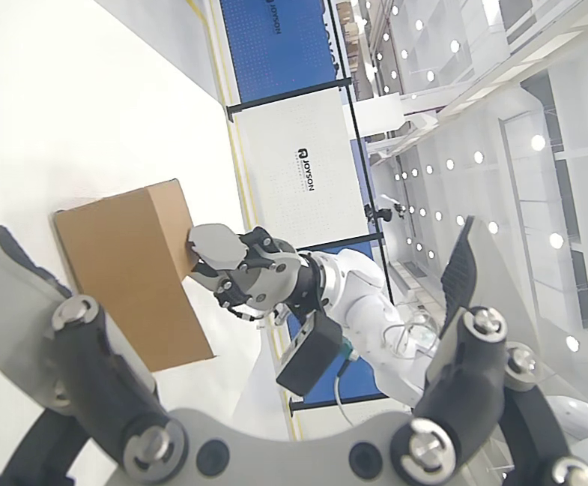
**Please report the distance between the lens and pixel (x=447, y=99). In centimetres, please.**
About 532.8 cm.

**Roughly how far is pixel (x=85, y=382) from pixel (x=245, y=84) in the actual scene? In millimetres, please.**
~3362 mm

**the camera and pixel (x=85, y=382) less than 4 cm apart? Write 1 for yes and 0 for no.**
0

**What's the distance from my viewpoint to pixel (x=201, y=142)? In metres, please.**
I'd estimate 0.647 m.

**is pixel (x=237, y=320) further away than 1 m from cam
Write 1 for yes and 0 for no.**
0

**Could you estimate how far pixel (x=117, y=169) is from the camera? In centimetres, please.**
I'd estimate 37.2 cm.

